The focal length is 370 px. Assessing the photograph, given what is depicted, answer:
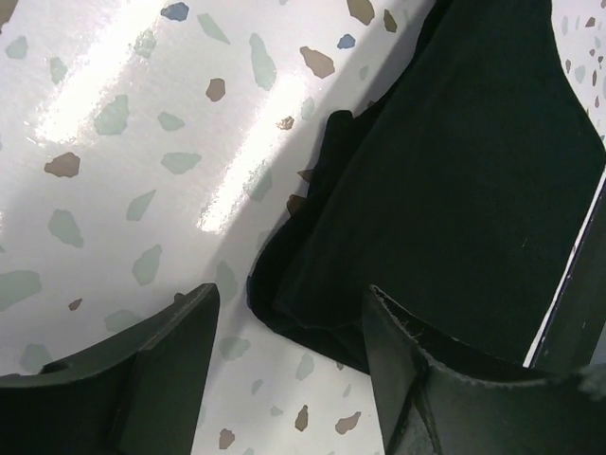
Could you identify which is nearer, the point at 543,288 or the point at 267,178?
the point at 267,178

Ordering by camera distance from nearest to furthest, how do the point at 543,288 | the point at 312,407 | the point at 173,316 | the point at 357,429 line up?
the point at 173,316
the point at 312,407
the point at 357,429
the point at 543,288

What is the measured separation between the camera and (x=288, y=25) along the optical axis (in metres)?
0.169

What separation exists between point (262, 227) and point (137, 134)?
0.066m

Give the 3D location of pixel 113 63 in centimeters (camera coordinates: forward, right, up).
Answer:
(13.5, -7.2, 6.2)

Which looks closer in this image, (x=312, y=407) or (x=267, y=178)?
(x=267, y=178)

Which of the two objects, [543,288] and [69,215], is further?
[543,288]

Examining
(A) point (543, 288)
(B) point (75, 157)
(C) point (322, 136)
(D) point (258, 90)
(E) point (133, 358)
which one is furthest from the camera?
(A) point (543, 288)

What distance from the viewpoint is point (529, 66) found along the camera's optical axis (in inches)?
9.44

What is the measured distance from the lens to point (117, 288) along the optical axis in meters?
0.146

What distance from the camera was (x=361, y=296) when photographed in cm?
18.5

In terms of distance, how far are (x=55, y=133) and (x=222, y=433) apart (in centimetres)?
15.1

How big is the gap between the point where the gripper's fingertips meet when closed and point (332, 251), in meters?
0.030

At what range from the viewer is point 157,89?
0.144 metres

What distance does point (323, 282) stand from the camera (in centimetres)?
16.4

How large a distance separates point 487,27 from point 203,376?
229 millimetres

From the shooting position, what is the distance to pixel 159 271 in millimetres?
154

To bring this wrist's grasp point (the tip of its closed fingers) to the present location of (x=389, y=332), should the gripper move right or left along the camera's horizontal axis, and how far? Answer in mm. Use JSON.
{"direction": "right", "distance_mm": 30}

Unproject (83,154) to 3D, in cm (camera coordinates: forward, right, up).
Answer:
(13.4, -8.3, 2.8)

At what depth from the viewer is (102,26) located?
5.17 inches

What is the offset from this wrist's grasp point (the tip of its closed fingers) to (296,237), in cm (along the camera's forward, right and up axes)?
(2.9, 0.2, 2.1)

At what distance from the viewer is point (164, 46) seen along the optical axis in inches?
5.63

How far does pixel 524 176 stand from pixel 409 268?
0.120 metres

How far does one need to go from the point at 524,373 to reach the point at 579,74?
36.1 cm

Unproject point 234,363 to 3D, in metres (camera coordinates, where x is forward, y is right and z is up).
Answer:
(0.178, -0.036, -0.064)

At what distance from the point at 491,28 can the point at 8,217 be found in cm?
25.0

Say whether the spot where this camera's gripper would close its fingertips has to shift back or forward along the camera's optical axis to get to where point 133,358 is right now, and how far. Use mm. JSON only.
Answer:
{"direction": "back", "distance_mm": 70}
